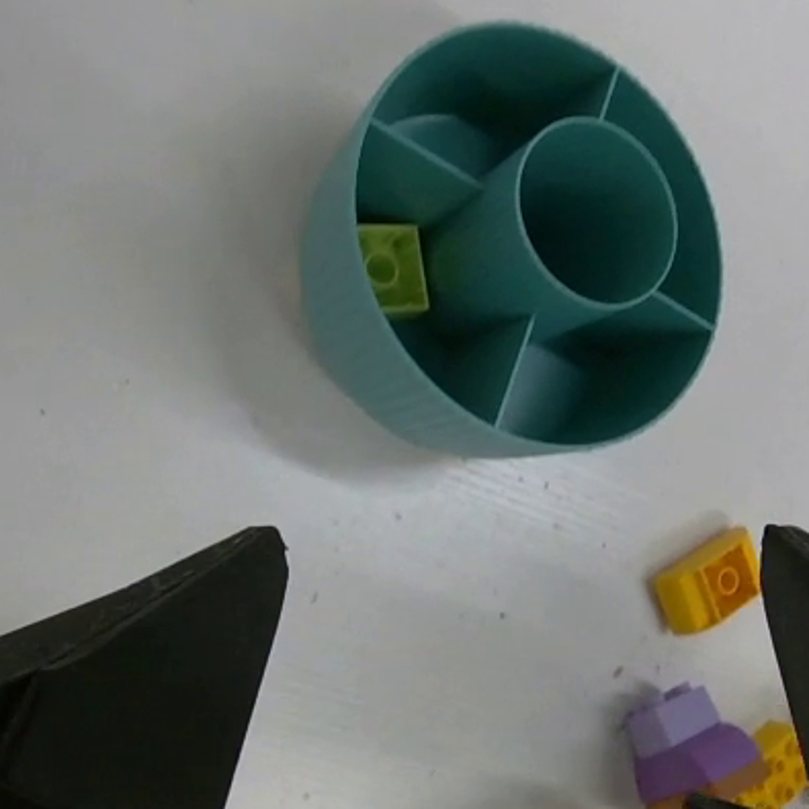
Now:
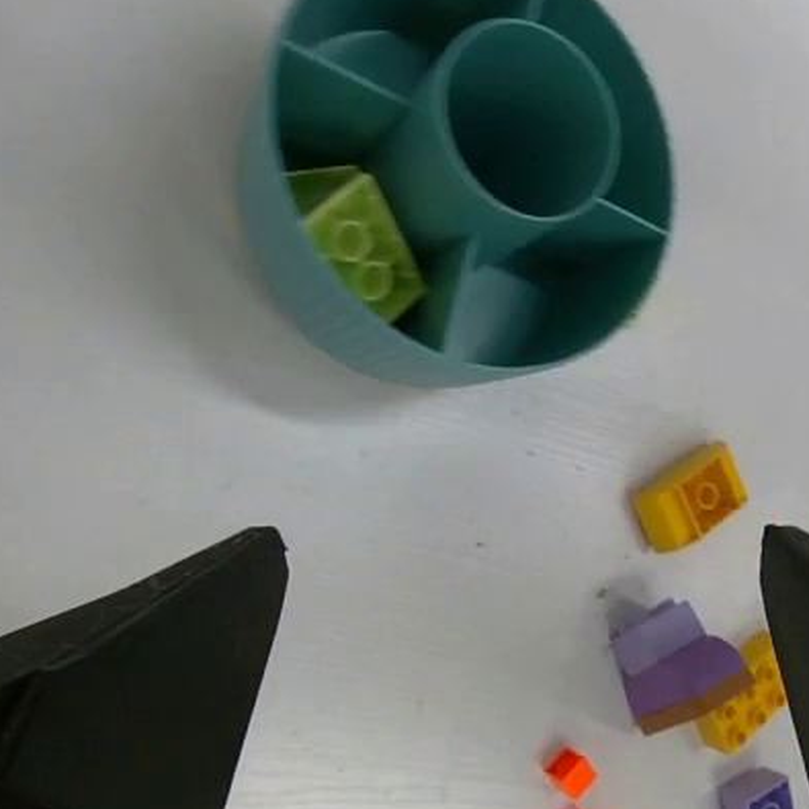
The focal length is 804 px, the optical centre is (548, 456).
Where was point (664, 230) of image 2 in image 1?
[711, 325]
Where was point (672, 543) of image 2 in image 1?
[691, 626]
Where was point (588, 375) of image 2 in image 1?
[618, 454]
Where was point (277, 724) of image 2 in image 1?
[288, 786]
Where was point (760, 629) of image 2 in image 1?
[774, 714]
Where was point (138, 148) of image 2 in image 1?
[209, 207]
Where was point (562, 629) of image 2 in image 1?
[576, 707]
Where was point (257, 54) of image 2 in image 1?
[329, 127]
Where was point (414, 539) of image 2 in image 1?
[439, 605]
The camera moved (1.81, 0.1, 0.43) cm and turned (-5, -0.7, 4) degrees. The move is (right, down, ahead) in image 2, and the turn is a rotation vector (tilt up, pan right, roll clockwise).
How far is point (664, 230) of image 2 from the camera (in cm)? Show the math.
Same point in image 1: (711, 325)
Lens distortion: small
With the camera's turn undone = (711, 325) rotated by (5, 0.7, -4) degrees = (712, 240)
Disparity in x = 712 - 664 = 48 px
Pixels from centre = 712 - 548 = 164 px
Depth = (focal length * move right - pixels from centre * move ahead) / disparity = (804 * 1.81 - 164 * 0.43) / 48 = (1455.24 - 70.52) / 48 = 1384.72 / 48 = 28.8 cm
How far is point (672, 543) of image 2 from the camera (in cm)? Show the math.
Same point in image 1: (691, 626)
Lens distortion: small
With the camera's turn undone = (691, 626) rotated by (5, 0.7, -4) degrees = (708, 544)
Disparity in x = 708 - 672 = 36 px
Pixels from centre = 708 - 548 = 160 px
Depth = (focal length * move right - pixels from centre * move ahead) / disparity = (804 * 1.81 - 160 * 0.43) / 36 = (1455.24 - 68.8) / 36 = 1386.44 / 36 = 38.5 cm
